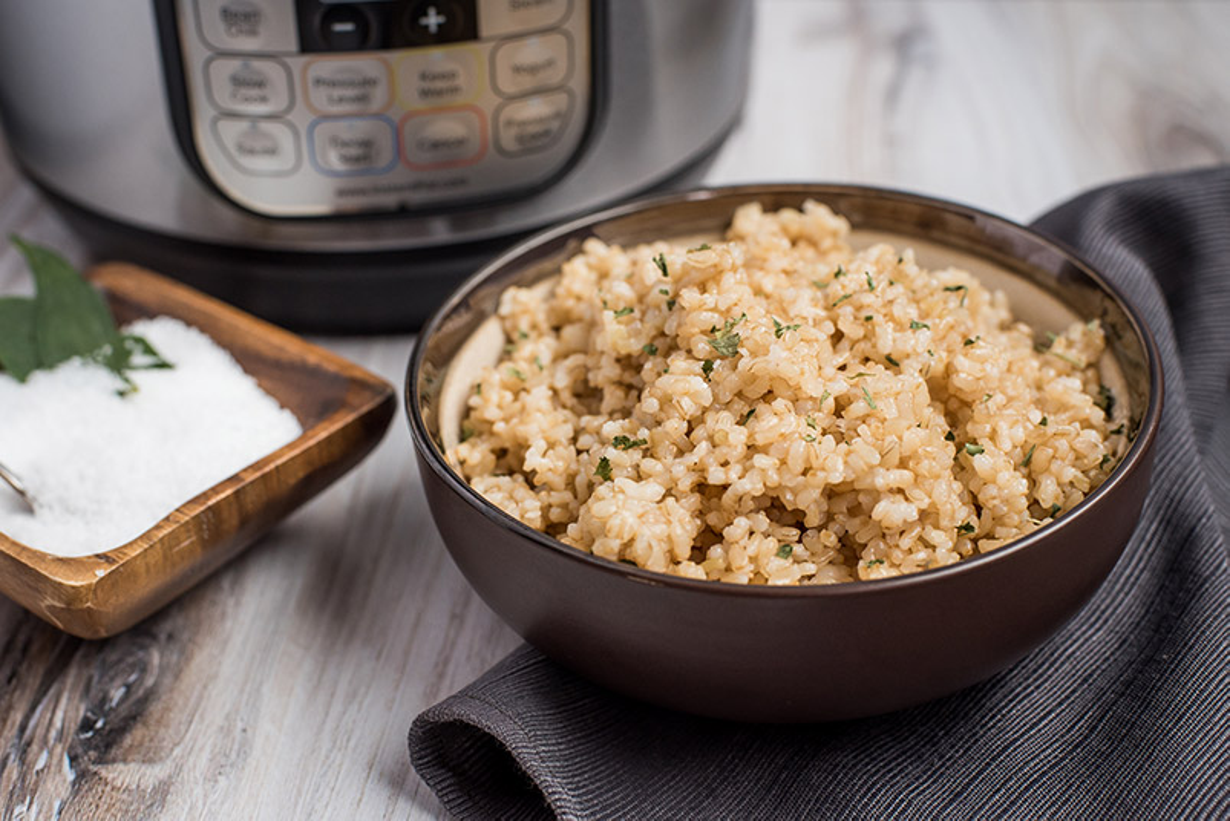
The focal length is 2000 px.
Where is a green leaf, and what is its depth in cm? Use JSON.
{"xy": [65, 308], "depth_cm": 53.9}
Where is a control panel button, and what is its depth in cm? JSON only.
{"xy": [443, 138], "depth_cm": 54.2}
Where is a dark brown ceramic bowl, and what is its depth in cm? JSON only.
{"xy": [798, 621], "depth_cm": 39.6}
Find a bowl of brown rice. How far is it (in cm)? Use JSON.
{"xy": [786, 448], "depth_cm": 41.4}
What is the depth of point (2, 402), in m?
0.515
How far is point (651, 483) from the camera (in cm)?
42.2
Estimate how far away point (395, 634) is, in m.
0.485
